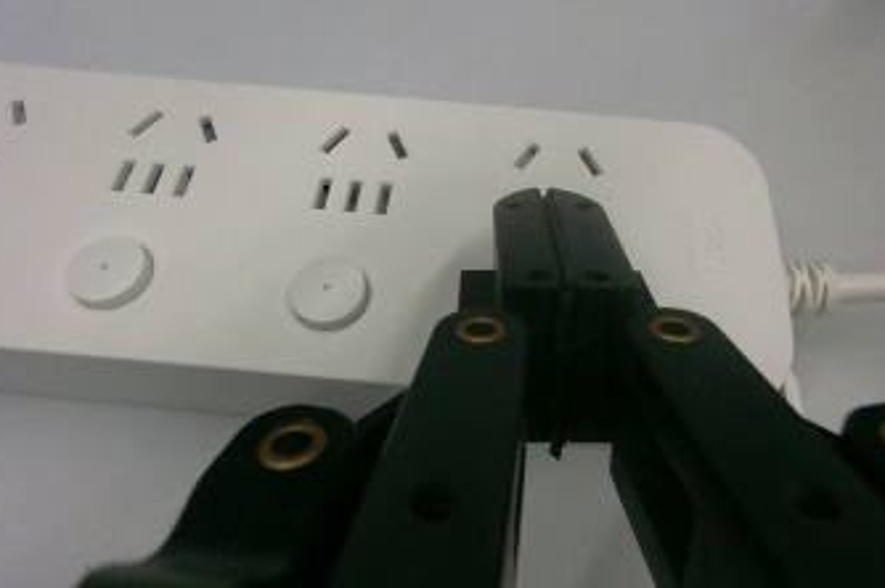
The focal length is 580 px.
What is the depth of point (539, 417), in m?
0.088
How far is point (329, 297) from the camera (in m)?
0.107
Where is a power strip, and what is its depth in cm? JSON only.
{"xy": [213, 237], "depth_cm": 11.4}
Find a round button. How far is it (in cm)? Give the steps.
Position in the image: (112, 263)
Endpoints: (67, 274), (152, 274)
Apparent size = 152 - 67 = 85 px
True size ≈ 1.5 cm
Distance = focal length · true size / apparent size = 580 · 1.5 / 85 = 10.2 cm
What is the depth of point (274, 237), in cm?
11.5
